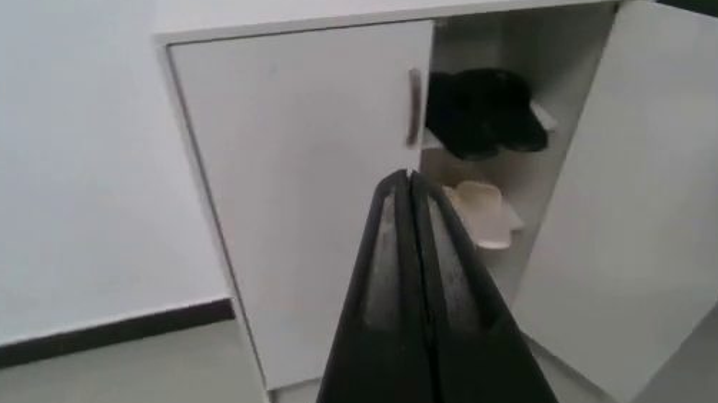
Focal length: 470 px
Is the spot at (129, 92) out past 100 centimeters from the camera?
no

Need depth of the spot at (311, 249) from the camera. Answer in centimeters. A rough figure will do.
61 centimeters

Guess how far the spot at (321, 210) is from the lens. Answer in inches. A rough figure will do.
22 inches

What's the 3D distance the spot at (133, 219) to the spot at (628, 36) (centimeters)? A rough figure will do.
82 centimeters

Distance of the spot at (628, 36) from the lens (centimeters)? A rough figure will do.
52 centimeters

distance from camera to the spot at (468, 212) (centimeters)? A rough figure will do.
83 centimeters

